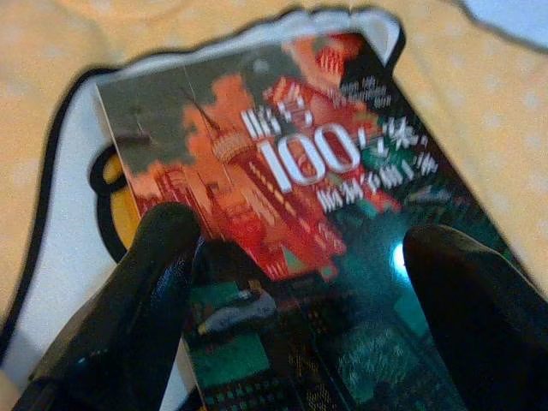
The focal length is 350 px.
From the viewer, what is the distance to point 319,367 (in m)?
0.104

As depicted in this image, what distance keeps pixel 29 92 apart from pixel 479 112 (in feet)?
0.675

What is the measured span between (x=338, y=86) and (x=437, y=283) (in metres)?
0.104

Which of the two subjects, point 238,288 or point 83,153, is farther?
point 83,153

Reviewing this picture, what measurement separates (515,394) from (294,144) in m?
0.102

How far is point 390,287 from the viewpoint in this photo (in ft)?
0.385

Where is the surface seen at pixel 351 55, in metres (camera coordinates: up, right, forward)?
(0.074, 0.037, 0.170)

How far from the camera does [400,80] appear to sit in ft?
0.583

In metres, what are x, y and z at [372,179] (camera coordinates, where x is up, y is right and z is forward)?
(0.011, 0.037, 0.135)

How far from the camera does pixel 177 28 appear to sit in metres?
0.174

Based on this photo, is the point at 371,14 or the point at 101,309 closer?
the point at 101,309

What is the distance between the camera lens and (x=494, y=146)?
166mm

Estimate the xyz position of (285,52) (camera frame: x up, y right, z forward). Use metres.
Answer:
(0.074, 0.004, 0.167)

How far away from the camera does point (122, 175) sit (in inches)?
5.05

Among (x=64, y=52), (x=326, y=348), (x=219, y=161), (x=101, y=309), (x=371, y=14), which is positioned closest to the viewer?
(x=101, y=309)

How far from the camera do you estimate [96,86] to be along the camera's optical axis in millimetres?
146

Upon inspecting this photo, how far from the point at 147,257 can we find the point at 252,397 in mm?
54

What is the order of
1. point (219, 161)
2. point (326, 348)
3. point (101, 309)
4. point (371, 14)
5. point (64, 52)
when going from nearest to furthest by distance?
point (101, 309), point (326, 348), point (219, 161), point (64, 52), point (371, 14)

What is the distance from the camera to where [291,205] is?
12.5cm

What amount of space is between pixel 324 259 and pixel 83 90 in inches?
4.74

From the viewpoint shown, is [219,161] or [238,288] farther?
[219,161]

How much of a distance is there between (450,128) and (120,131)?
14.7 centimetres

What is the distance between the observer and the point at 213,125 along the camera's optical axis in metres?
0.138
